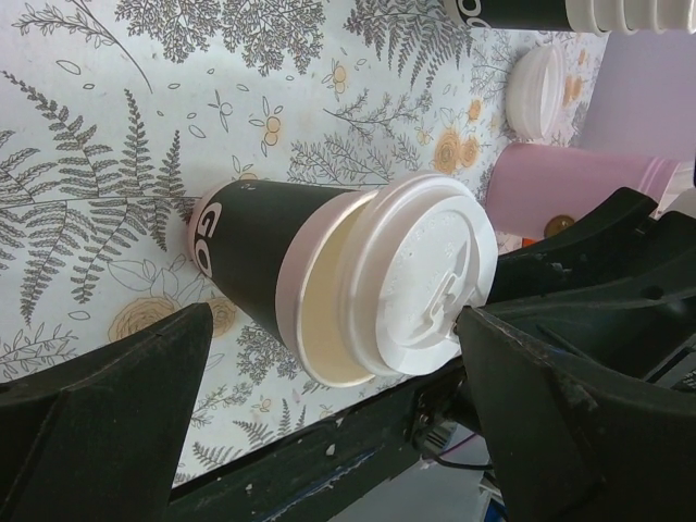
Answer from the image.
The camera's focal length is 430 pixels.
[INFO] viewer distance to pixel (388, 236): 14.7 cm
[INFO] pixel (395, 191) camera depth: 15.3 cm
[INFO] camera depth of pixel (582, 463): 7.5 cm
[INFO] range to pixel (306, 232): 15.6 cm
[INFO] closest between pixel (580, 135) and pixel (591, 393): Pixel (591, 393)
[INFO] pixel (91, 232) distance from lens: 19.4 cm
